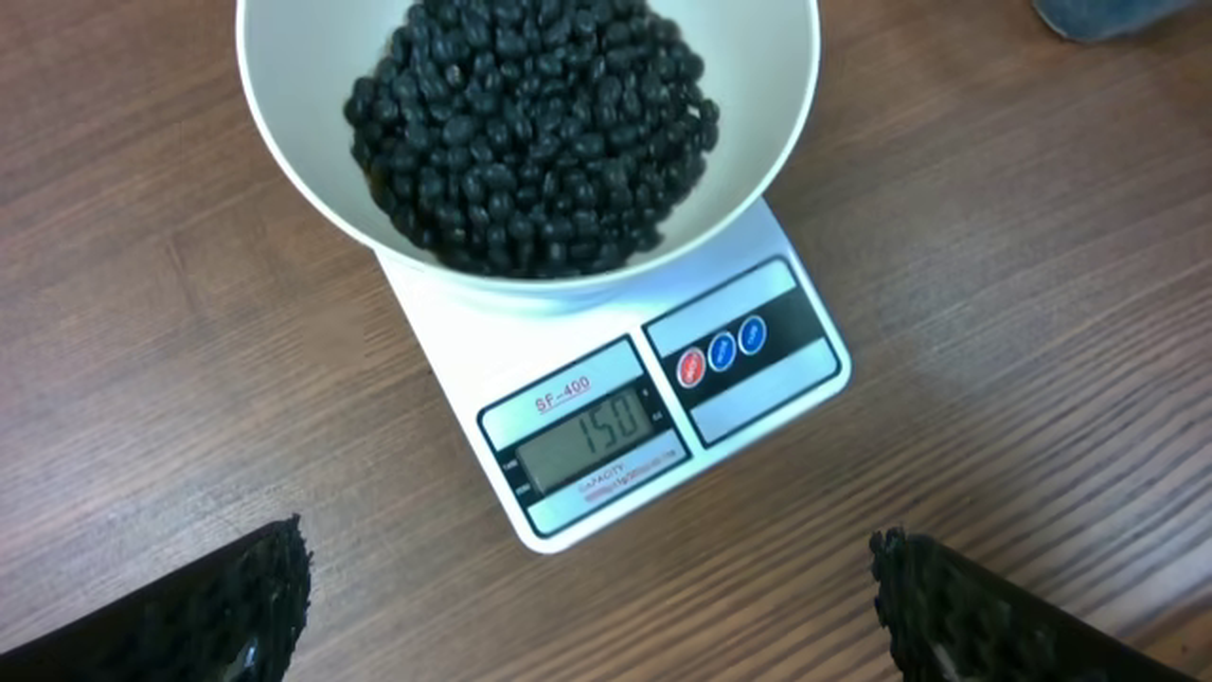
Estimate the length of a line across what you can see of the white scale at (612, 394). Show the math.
Real size ≈ 15.2 cm
Edges: (455, 414), (789, 243)
Size in the image = √((789 - 455)² + (414 - 243)²) = 375 px
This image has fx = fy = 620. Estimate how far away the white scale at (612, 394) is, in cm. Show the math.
Distance = focal length · real size / size in the image = 620 · 15.2 / 375 = 25.1 cm
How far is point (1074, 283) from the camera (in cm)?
28.7
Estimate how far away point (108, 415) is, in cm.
24.7
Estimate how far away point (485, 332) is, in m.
0.241
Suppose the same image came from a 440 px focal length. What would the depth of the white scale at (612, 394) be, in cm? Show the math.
Distance = focal length · real size / size in the image = 440 · 15.2 / 375 = 17.8 cm
